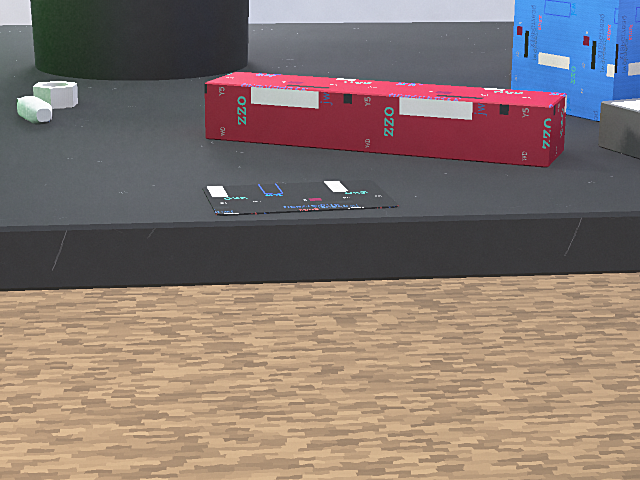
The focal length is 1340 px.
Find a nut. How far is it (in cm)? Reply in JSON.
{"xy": [57, 93], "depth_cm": 86.3}
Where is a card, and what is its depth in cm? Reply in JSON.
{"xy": [297, 197], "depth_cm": 64.1}
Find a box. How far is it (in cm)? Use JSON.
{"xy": [388, 117], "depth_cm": 73.3}
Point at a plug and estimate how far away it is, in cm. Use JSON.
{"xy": [34, 110], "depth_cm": 80.8}
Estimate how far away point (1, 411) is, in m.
2.663
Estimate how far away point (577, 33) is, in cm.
83.7
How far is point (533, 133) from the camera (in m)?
0.707
